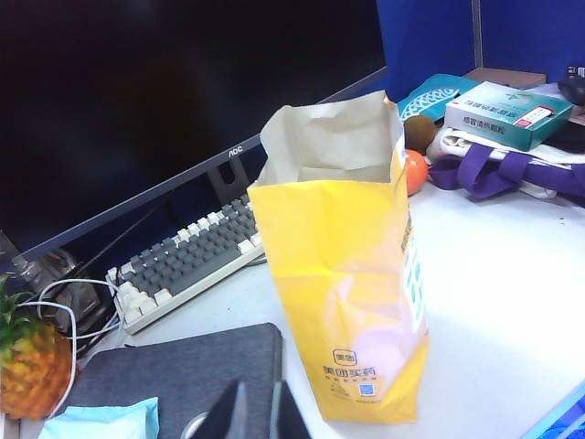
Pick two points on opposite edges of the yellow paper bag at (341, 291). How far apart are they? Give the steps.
Physical span ≈ 29.9 cm
Opposite edges: (318, 105), (358, 421)
Span in the image = sqrt((358 - 318)^2 + (421 - 105)^2) = 319 px
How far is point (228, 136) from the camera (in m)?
0.61
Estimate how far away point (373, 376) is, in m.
0.35
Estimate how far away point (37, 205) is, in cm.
51.2
